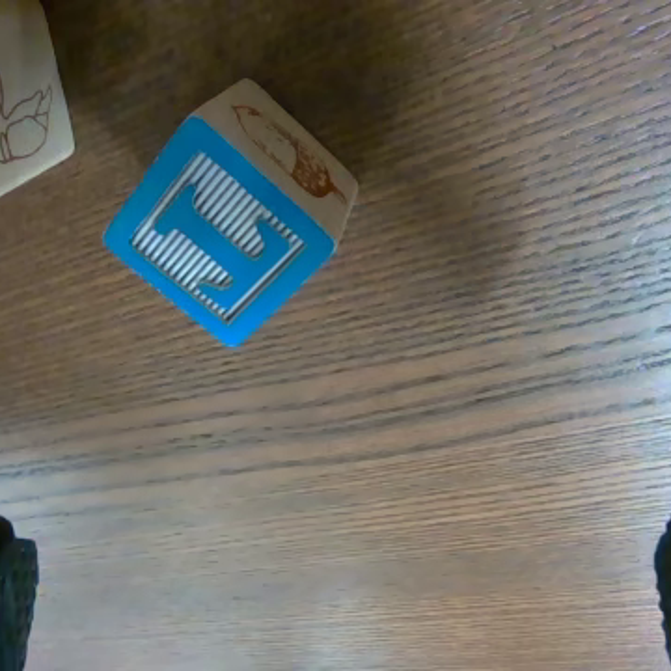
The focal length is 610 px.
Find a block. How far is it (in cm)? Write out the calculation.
Location: (224, 230)
Opposite edges: (163, 149), (306, 276)
Apparent span = √((306 - 163)² + (276 - 149)²) = 191 px
Actual span ≈ 2.9 cm
Distance = focal length · actual span / apparent span = 610 · 2.9 / 191 = 9.3 cm
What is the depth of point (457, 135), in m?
0.112
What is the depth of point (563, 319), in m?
0.129
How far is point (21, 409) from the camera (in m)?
0.175
